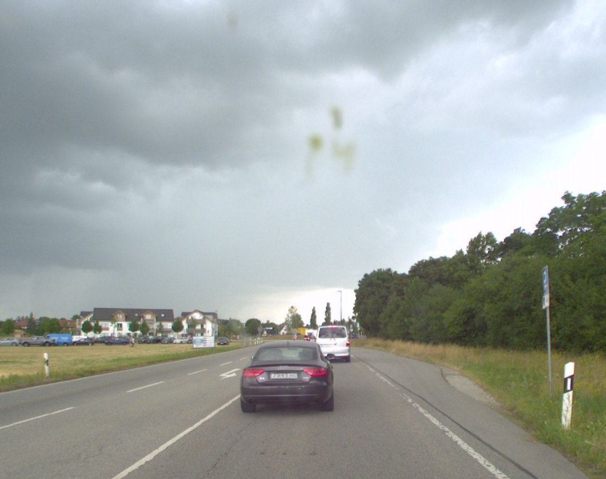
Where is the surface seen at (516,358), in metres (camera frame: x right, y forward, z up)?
(10.99, 23.66, -6.01)

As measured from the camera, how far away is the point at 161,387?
47.7ft

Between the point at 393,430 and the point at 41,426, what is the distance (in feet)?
20.3

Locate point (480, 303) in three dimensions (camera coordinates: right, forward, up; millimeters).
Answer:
(12112, 32077, -4333)

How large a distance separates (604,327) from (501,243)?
3882 cm

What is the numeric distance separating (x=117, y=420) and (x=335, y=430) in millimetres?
4216

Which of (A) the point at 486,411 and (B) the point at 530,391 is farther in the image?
(B) the point at 530,391

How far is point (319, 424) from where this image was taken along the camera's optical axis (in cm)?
774

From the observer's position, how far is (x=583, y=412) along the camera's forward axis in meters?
7.17

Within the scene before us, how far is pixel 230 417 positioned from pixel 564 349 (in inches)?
777

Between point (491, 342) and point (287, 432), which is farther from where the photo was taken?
point (491, 342)

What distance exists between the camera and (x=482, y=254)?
2170 inches

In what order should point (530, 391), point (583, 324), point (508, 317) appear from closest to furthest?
1. point (530, 391)
2. point (583, 324)
3. point (508, 317)

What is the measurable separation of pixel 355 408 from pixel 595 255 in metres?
21.1

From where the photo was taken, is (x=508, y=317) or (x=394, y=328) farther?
(x=394, y=328)

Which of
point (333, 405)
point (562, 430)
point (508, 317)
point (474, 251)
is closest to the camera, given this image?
point (562, 430)

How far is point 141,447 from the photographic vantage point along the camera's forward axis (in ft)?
20.9

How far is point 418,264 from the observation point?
72.9 metres

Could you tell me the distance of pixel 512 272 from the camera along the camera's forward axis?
28.5 metres

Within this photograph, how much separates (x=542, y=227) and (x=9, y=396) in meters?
44.0

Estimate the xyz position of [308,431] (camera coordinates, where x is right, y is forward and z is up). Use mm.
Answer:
(87, 7321, -3023)

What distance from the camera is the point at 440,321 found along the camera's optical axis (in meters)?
40.9

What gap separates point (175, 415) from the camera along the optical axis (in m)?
9.05
